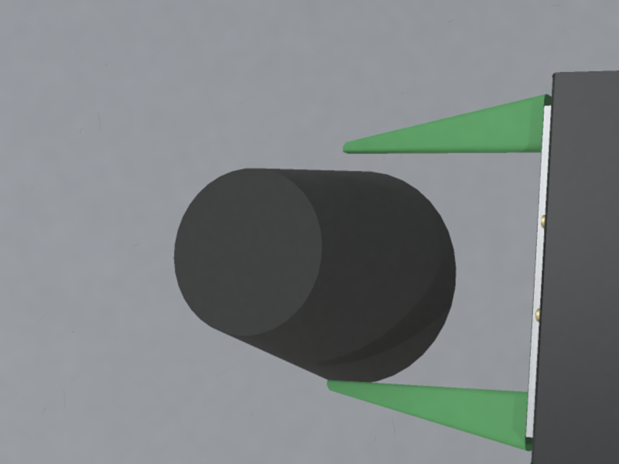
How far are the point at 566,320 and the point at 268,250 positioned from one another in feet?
0.364

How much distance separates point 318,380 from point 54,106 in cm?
44.8

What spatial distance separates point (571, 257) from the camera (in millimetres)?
635

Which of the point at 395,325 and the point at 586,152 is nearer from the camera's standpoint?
the point at 586,152

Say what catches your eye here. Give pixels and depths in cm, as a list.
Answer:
- cup (319, 267): 64.4 cm

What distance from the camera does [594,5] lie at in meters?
2.198

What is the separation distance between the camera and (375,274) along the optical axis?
67.4 cm

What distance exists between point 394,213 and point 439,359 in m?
1.253

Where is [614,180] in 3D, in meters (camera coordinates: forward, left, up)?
(0.632, -0.108, 0.018)

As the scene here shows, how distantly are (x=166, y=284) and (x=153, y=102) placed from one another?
237 millimetres

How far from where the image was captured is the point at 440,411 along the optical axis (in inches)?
26.08

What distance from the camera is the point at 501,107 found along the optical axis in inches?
26.23

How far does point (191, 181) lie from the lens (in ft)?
6.609

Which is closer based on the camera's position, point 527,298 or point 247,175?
point 247,175

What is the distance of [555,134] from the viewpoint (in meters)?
0.644

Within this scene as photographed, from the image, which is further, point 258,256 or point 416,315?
point 416,315

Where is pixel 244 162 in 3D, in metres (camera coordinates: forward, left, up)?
(2.034, 0.075, 0.080)

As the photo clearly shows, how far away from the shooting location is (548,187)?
0.642 m
